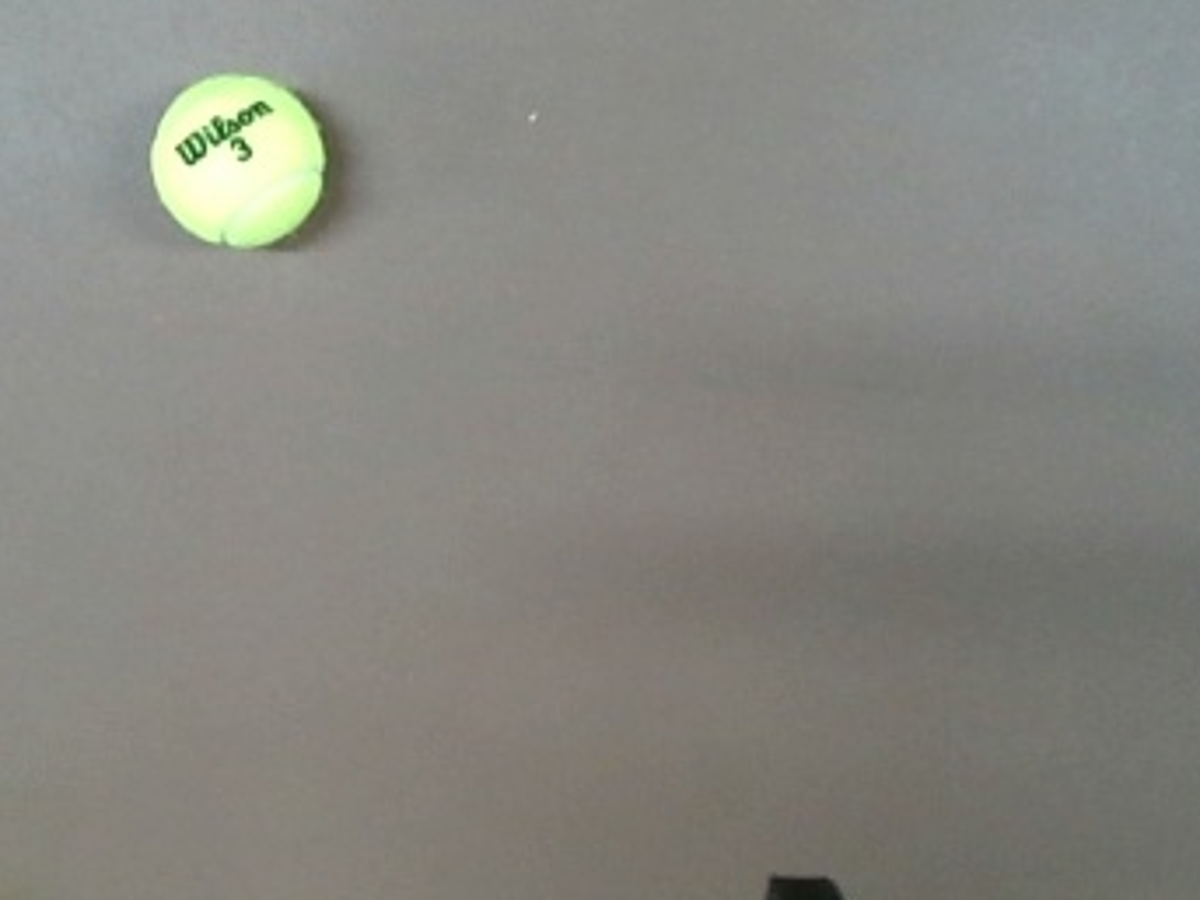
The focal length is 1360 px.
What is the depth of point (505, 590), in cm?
61.9
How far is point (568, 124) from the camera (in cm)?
58.0
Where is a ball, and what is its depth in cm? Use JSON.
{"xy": [236, 141], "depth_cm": 52.6}
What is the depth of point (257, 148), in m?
0.530
